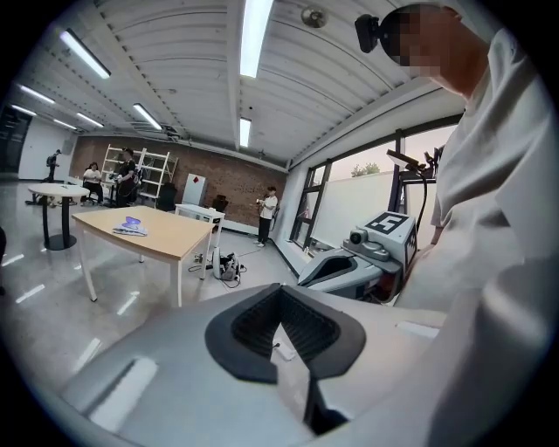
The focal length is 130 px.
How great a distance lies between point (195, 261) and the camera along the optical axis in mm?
2080

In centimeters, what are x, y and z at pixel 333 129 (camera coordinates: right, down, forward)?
(111.9, -195.8, 232.0)

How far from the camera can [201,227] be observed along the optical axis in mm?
1308

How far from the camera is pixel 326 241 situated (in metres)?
2.727

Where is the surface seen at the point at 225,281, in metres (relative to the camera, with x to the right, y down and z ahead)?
(-0.846, 0.927, 1.857)

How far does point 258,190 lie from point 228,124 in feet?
8.571

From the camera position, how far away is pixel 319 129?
8.242ft

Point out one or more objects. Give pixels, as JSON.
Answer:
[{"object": "pack", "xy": [132, 227]}]

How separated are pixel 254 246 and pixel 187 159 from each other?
4.188 metres

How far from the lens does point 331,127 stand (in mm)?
2300

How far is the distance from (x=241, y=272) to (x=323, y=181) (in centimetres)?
286.1

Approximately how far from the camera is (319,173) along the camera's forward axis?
12.377 feet

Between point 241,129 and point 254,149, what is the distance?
6.397 feet

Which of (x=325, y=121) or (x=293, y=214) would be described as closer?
(x=325, y=121)

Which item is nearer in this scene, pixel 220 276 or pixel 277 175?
pixel 220 276

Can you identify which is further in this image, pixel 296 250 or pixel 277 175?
pixel 277 175

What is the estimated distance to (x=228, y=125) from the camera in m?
3.070

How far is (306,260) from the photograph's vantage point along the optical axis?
2555mm
